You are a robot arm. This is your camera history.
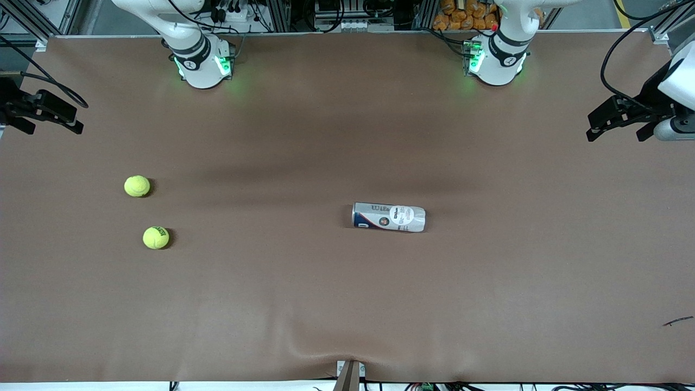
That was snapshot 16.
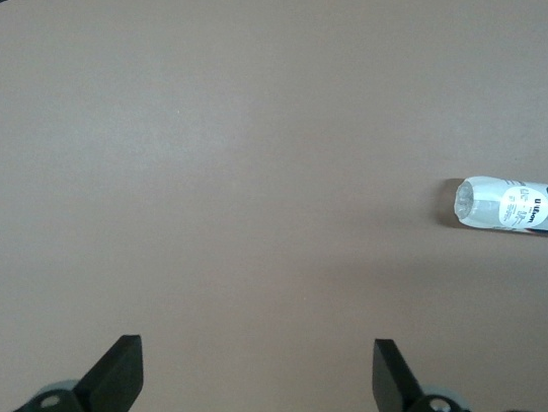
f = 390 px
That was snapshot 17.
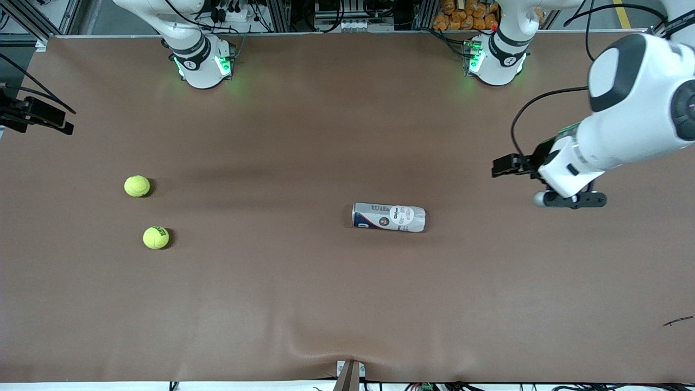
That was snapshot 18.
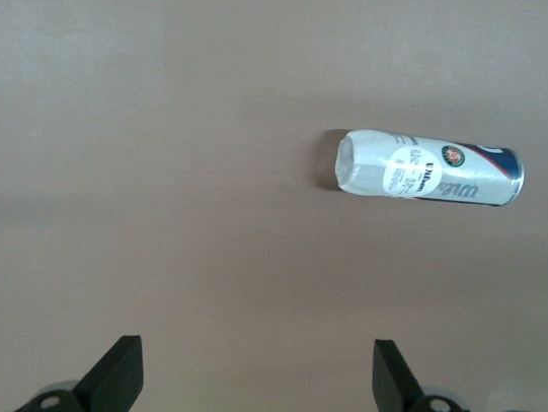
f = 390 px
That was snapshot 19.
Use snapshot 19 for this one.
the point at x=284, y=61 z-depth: 44.2 centimeters.
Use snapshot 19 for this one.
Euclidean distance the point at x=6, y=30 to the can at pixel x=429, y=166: 45.7 centimeters.
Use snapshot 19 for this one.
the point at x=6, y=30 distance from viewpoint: 39.5 centimeters.
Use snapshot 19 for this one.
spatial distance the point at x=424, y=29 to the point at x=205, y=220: 34.4 centimeters.
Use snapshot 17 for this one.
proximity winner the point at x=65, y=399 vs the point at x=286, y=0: The point at x=65, y=399.
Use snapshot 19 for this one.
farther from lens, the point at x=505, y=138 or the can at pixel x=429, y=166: The point at x=505, y=138.
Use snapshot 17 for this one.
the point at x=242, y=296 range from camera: 62.7 centimeters.
